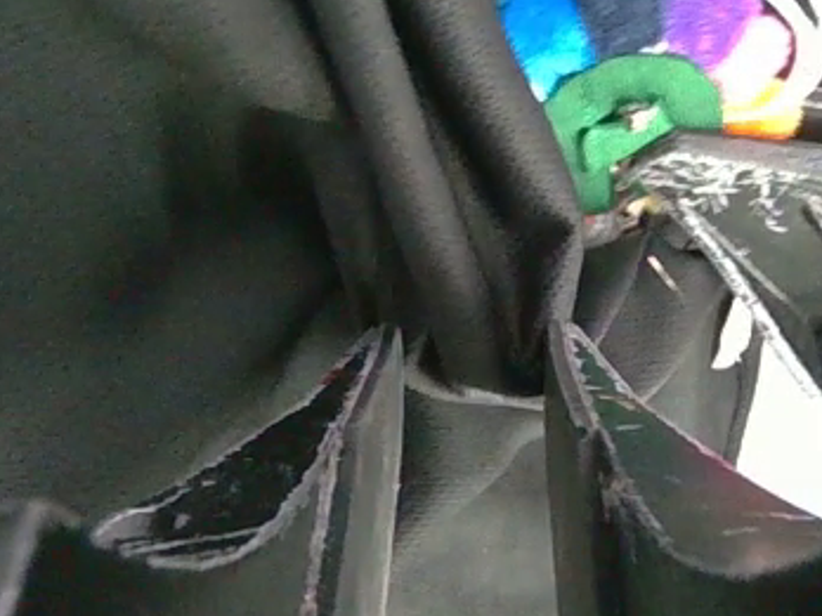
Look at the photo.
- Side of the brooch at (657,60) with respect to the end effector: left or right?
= right
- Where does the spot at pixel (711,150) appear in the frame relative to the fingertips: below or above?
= above
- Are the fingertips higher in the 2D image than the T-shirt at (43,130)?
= no
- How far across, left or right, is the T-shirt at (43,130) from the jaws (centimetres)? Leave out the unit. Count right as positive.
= -4.9
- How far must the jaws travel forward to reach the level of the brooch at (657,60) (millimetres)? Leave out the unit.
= 48
